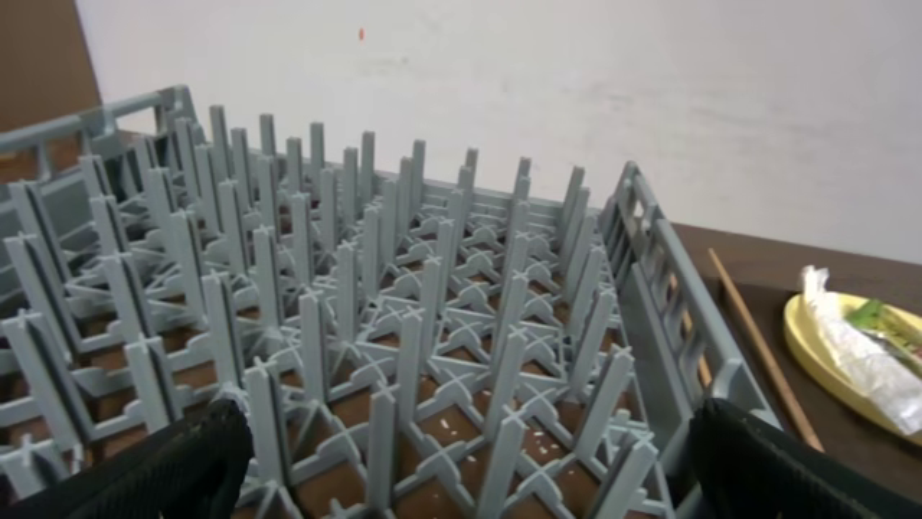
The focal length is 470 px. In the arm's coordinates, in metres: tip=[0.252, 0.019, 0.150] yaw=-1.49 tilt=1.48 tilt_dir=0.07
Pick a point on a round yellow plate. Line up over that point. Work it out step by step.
Round yellow plate: pixel (808, 345)
Where the gripper would land: below the picture
Offset right in the picture ~ 0.308 m
Offset up in the picture ~ 0.227 m
Picture right, in the arm's axes = (cos(yaw), sin(yaw)) = (cos(-1.49), sin(-1.49)) = (0.081, -0.997)
Picture up, in the arm's axes = (-sin(yaw), cos(yaw)) = (0.997, 0.081)
Move = offset right * picture right + offset up * picture up = 0.308 * (0.081, -0.997) + 0.227 * (0.997, 0.081) = (0.251, -0.289) m
Goal = tip + move = (0.252, 0.019) + (0.251, -0.289) = (0.503, -0.270) m
Length of the move = sqrt(0.251**2 + (-0.289)**2) = 0.383 m
Lined up already (within 0.02 m)? 0.383 >= 0.02, so no
